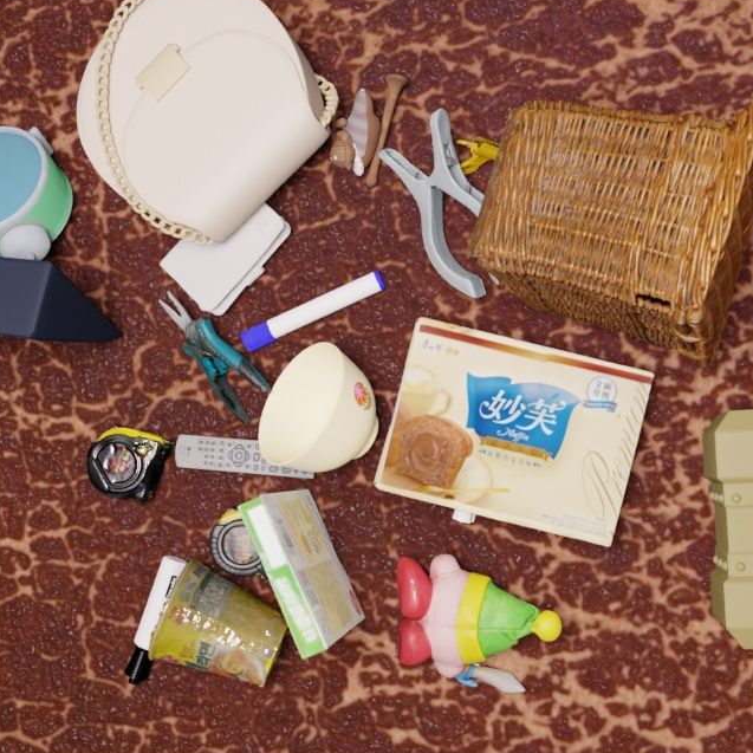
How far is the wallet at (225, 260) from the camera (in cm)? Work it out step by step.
Edges: (269, 206), (186, 293)
Physical span across the view ≈ 11.5 cm
Span in pixels = √((269 − 186)² + (293 − 206)²) = 120 px
Focal length ≈ 1080 px
Distance = focal length × physical span ÷ span in pixels = 1080 × 11.5 ÷ 120 = 103.5 cm
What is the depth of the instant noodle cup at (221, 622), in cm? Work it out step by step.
Edges: (165, 604), (271, 668)
Physical span across the view ≈ 11.3 cm
Span in pixels = √((271 − 165)² + (668 − 604)²) = 124 px
Distance = focal length × physical span ÷ span in pixels = 1080 × 11.3 ÷ 124 = 98.4 cm
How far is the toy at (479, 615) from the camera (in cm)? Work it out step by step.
Edges: (398, 626), (562, 625)
Physical span across the view ≈ 14.1 cm
Span in pixels = √((562 − 398)² + (626 − 625)²) = 164 px
Distance = focal length × physical span ÷ span in pixels = 1080 × 14.1 ÷ 164 = 92.9 cm
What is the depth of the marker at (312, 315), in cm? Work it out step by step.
Edges: (242, 344), (383, 277)
Physical span across the view ≈ 14.5 cm
Span in pixels = √((383 − 242)² + (344 − 277)²) = 156 px
Distance = focal length × physical span ÷ span in pixels = 1080 × 14.5 ÷ 156 = 100.4 cm
